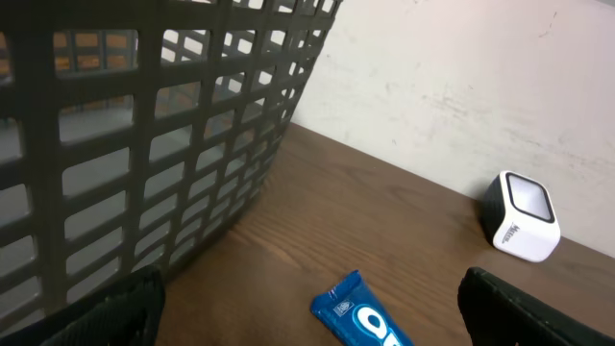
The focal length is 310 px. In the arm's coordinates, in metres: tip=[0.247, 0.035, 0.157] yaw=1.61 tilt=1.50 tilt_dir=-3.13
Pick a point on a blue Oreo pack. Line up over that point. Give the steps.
Blue Oreo pack: at (349, 308)
Going straight down, the gripper lands: below the picture
Offset right in the picture ≈ 0.086 m
Offset up in the picture ≈ 0.109 m
Picture right, in the arm's axes = (cos(yaw), sin(yaw)) = (cos(1.61), sin(1.61)) = (-0.039, 0.999)
Picture up, in the arm's axes = (-sin(yaw), cos(yaw)) = (-0.999, -0.039)
Move = offset right × picture right + offset up × picture up = 0.086 × (-0.039, 0.999) + 0.109 × (-0.999, -0.039) = (-0.112, 0.082) m
New position = tip + move = (0.247, 0.035) + (-0.112, 0.082) = (0.135, 0.117) m
Length of the move = √((-0.112)² + 0.082²) = 0.139 m
Already lined up (within 0.02 m)? 0.139 ≥ 0.02, so no
